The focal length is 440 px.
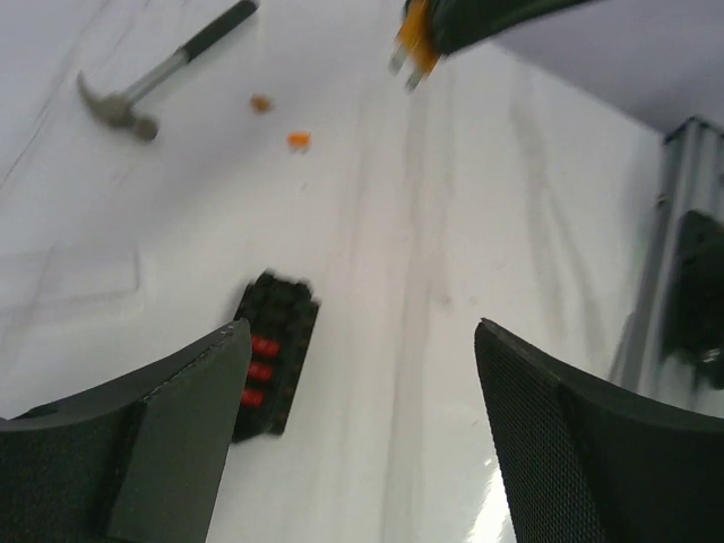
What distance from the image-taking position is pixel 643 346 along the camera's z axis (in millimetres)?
365

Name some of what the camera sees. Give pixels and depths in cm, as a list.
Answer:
- small hammer [147,82]: 38.5 cm
- box [272,352]: 25.5 cm

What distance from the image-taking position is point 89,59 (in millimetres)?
397

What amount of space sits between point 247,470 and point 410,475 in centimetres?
9.7

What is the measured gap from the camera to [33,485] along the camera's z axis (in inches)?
2.24

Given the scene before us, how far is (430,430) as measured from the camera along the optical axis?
0.286 metres

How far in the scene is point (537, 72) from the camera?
0.569 metres

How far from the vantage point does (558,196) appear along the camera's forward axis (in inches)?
17.46

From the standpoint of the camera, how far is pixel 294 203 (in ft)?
1.188

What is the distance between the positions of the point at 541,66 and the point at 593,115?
123mm

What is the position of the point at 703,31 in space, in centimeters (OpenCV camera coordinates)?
(40.7, -28.9, 52.5)

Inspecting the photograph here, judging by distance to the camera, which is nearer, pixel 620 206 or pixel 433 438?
pixel 433 438

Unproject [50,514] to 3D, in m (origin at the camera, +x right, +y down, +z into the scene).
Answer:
(-0.043, 0.033, 0.060)

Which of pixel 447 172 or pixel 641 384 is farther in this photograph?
pixel 447 172

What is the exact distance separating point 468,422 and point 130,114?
0.349m

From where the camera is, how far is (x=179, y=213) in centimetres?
33.2

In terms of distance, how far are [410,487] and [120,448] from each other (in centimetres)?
22.3

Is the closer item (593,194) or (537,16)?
(537,16)
